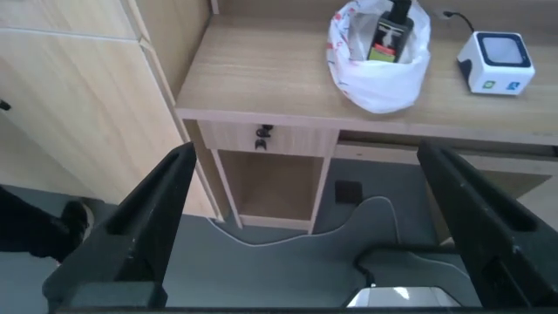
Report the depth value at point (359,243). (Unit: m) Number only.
1.123
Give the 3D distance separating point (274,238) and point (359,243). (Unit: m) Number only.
0.336
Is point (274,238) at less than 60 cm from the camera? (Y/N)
N
